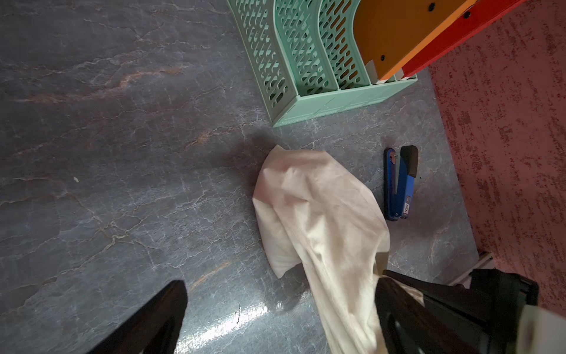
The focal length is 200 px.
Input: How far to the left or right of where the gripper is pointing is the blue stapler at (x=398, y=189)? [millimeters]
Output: right by 248 mm
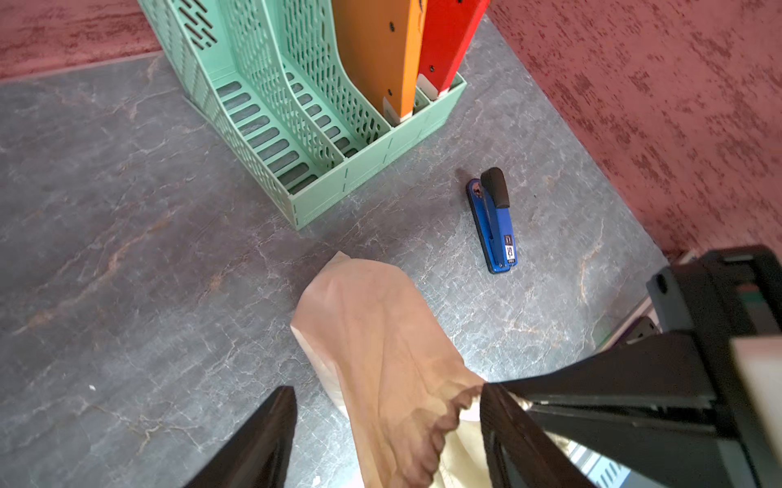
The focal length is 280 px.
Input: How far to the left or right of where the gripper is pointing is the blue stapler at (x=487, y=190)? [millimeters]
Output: right by 156 mm
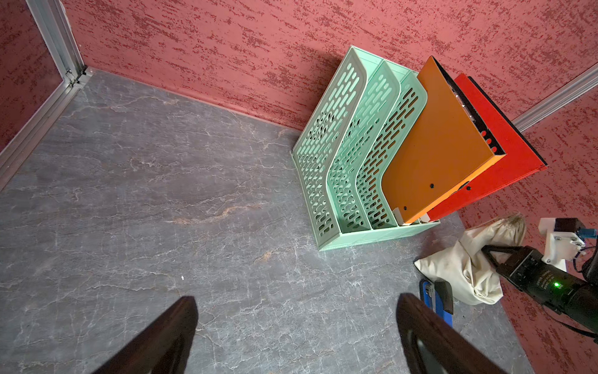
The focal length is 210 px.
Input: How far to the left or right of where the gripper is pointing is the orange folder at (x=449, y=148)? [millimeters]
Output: right by 259 mm
